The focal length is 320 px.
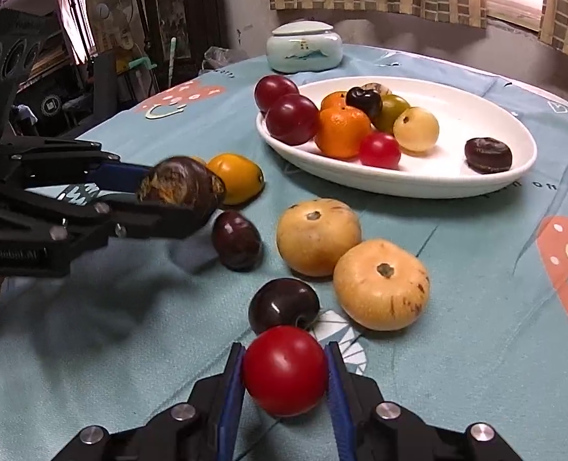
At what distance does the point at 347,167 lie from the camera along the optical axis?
0.599ft

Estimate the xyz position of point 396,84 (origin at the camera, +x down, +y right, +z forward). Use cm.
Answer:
(-18.4, 13.5, 34.4)

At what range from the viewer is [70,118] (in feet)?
9.56

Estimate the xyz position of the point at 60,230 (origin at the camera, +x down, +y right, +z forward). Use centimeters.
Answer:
(-0.3, -8.2, 9.5)

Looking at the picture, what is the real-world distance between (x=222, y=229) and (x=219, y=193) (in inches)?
0.79

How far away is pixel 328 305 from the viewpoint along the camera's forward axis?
0.15 metres

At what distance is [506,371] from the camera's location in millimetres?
111

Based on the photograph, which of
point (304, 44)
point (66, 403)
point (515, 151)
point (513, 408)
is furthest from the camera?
point (304, 44)

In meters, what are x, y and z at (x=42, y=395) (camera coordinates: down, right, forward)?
(0.086, -0.137, 0.120)

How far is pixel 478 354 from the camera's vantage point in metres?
0.12

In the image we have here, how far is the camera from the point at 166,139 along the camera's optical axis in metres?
0.34

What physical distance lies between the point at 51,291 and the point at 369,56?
2.191 ft

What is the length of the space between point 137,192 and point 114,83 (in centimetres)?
210.6

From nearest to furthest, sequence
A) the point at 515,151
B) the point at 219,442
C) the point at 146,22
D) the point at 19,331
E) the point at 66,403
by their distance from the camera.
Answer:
1. the point at 219,442
2. the point at 66,403
3. the point at 19,331
4. the point at 515,151
5. the point at 146,22

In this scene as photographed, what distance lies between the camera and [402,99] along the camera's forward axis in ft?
0.84

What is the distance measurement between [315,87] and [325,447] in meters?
0.35

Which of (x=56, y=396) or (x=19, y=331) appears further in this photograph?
(x=19, y=331)

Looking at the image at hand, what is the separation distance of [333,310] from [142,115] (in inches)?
16.72

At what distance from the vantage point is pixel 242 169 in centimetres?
21.2

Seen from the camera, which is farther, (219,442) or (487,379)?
(487,379)

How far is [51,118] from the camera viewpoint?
300.1cm

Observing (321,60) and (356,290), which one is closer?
(356,290)

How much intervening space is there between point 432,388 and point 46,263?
0.544 ft
